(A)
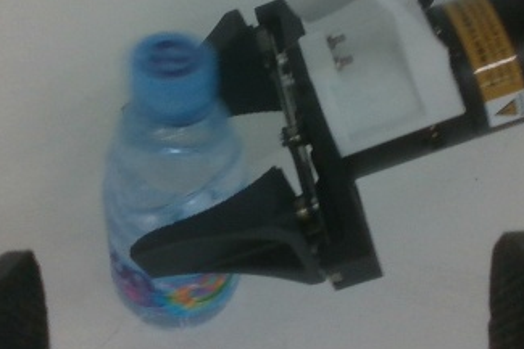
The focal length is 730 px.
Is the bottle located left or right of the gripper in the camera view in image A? left
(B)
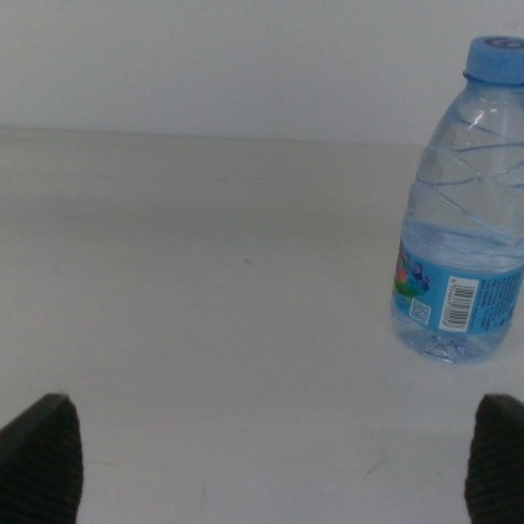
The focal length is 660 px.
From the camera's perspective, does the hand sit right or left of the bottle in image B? left
